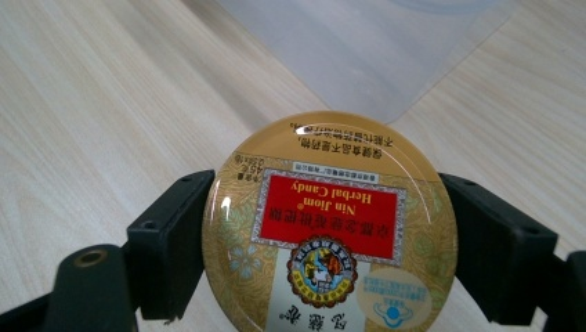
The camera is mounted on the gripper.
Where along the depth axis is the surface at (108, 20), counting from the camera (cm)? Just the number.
20.3
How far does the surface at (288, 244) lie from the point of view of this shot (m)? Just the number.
0.073
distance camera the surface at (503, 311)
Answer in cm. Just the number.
6.7
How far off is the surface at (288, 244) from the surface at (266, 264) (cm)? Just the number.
0.7
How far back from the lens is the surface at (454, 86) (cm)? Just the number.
19.6
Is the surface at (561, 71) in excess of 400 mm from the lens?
no
